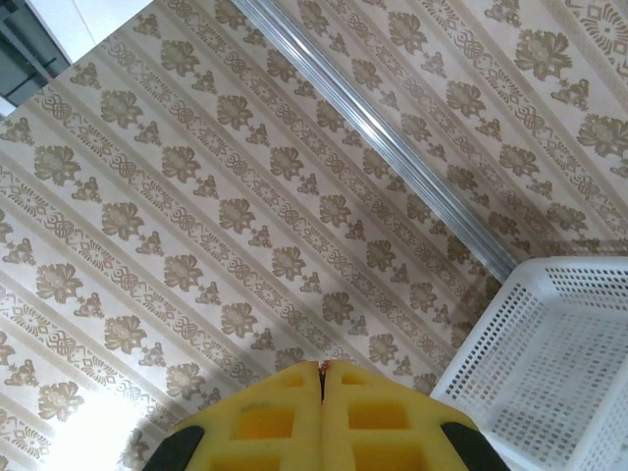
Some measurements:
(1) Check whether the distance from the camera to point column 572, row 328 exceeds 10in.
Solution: Yes.
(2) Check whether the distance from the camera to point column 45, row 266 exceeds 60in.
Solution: No.
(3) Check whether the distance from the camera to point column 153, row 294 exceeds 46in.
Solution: No.
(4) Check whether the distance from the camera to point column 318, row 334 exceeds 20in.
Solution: Yes.
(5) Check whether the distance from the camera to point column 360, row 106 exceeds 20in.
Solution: Yes.
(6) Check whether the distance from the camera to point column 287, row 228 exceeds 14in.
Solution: Yes.
